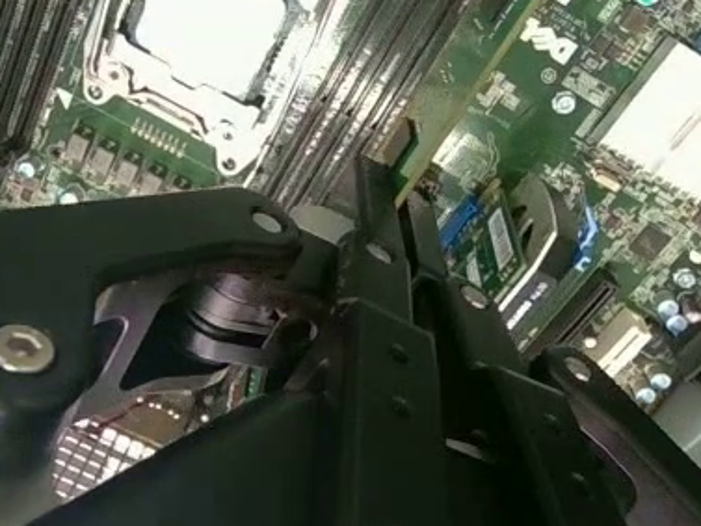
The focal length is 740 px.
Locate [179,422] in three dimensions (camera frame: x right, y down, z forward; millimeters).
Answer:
(-74, 69, 318)

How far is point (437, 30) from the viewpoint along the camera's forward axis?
24.5cm

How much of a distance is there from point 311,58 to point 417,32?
0.037 m

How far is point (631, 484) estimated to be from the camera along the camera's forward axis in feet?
0.348

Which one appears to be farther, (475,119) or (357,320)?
(475,119)

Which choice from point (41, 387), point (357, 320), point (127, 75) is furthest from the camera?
point (127, 75)

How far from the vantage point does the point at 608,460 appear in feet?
0.360

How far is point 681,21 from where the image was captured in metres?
0.242

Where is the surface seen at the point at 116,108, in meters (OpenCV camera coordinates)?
(-0.088, -0.058, 0.272)

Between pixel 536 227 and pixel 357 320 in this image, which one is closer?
pixel 357 320

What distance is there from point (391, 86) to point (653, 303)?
0.448 feet

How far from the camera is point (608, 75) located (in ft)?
0.831

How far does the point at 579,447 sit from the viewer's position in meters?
0.092

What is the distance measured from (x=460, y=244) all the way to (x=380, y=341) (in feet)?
0.585

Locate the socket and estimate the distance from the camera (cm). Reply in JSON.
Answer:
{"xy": [212, 12], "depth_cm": 24.4}

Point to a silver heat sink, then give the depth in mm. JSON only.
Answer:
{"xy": [687, 118], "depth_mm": 247}

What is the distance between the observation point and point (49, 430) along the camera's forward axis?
68 millimetres

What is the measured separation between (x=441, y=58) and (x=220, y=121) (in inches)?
3.23

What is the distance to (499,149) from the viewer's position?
10.60 inches
